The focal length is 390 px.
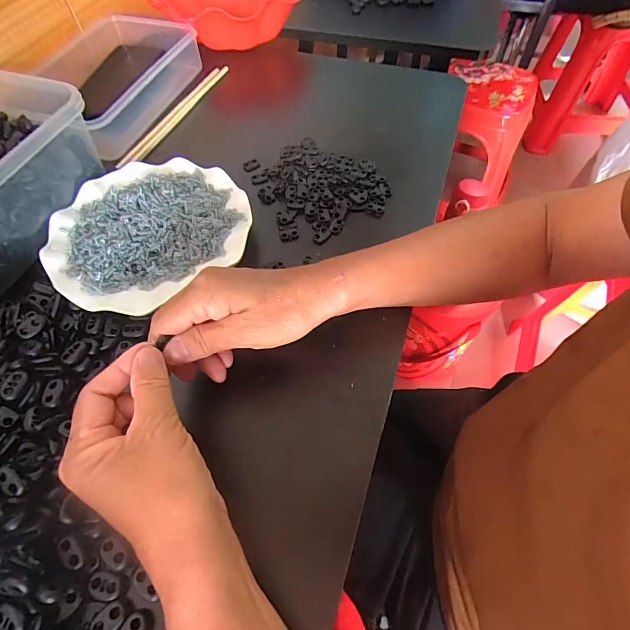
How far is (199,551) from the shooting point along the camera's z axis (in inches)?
7.33

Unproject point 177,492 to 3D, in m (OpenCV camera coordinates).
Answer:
(-0.069, 0.089, 0.195)

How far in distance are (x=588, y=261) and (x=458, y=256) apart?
0.104 m

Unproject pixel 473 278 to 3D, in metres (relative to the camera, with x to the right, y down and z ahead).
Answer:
(0.129, -0.030, 0.319)

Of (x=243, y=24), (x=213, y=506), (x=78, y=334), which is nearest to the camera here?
(x=213, y=506)

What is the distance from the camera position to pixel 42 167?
38.9 centimetres

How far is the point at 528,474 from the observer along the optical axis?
11.05 inches

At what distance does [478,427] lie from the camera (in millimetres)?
359

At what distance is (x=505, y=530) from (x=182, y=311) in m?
0.264

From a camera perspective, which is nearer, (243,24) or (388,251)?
(388,251)

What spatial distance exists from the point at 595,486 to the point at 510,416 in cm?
10.4

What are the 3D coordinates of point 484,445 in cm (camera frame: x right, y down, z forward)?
(14.6, 11.2, 33.6)

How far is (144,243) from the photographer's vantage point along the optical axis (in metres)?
0.360

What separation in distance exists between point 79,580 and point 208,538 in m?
0.107

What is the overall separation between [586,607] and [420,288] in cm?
20.2

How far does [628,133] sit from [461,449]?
76.1cm

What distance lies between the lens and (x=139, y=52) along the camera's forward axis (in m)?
0.598

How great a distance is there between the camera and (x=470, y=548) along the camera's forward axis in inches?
11.41

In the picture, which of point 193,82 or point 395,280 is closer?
point 395,280

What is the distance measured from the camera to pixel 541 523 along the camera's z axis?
0.248 meters

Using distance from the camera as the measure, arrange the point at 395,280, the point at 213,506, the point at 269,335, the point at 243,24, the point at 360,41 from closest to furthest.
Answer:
the point at 213,506 < the point at 269,335 < the point at 395,280 < the point at 243,24 < the point at 360,41

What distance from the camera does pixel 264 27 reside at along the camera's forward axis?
54.9 centimetres

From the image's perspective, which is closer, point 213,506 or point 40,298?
point 213,506
